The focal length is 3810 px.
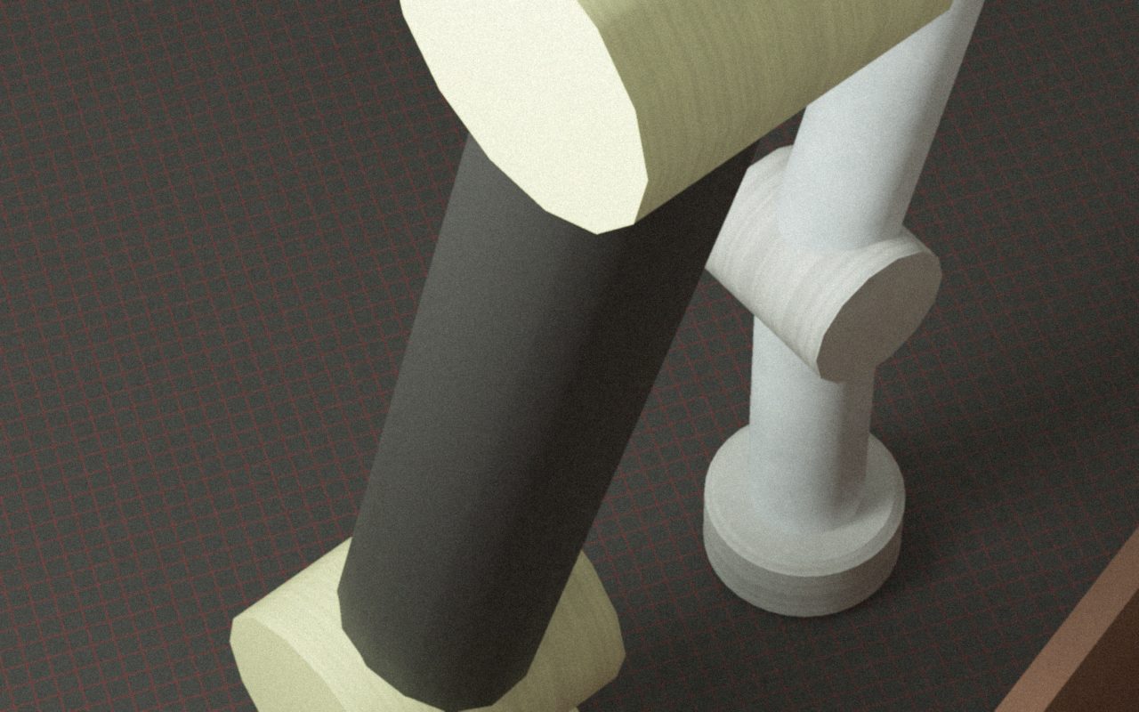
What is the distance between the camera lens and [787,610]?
1418 mm

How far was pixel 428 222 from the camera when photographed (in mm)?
1539

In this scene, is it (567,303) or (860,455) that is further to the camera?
(860,455)

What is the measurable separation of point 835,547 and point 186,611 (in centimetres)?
24.4

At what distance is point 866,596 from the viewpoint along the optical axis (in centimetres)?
142.4

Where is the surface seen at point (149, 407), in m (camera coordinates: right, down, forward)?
(-0.164, 0.020, 1.486)

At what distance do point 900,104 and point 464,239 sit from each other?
301 mm

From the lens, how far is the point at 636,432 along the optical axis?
1.476 m

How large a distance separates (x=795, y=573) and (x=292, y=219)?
0.909ft

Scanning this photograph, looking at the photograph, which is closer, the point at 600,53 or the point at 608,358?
the point at 600,53

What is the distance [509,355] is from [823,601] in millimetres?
445

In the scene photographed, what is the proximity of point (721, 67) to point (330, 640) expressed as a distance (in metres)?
0.440

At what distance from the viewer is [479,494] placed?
1069 mm

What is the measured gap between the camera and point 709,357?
4.913 feet

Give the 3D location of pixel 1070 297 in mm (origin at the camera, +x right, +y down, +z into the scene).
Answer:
(199, -23, 1513)

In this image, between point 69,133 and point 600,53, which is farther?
point 69,133

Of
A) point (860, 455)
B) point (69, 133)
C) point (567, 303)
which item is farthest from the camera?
point (69, 133)

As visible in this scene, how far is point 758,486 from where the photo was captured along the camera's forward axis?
1.397 meters

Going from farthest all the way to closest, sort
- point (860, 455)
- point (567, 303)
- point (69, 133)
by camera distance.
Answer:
point (69, 133) > point (860, 455) > point (567, 303)

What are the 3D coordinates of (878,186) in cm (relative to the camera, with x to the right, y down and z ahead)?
(10.2, -5.6, 125.8)

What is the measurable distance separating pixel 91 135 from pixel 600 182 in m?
0.751

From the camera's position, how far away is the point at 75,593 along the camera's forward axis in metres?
1.435

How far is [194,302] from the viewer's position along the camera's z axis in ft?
4.976
